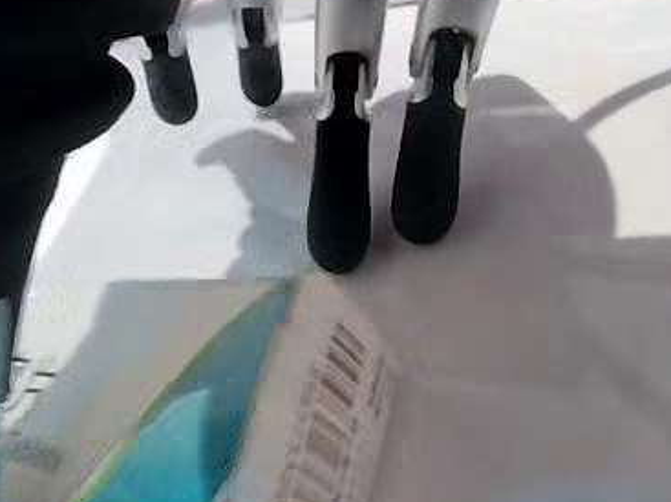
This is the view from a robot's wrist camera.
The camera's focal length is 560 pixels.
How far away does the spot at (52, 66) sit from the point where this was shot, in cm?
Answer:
5.3 centimetres
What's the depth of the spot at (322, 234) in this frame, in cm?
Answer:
12.1 centimetres
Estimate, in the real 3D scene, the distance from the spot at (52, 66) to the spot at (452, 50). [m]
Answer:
0.079 metres
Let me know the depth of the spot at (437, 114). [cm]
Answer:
11.2 centimetres
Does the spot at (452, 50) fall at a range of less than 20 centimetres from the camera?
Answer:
yes
